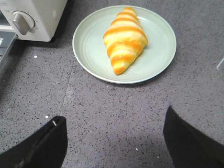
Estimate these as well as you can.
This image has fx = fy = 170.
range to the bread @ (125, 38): 12.0 inches
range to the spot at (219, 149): 2.8 inches
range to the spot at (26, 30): 11.5 inches
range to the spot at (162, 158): 9.9 inches
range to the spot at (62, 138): 4.2 inches
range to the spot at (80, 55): 12.8 inches
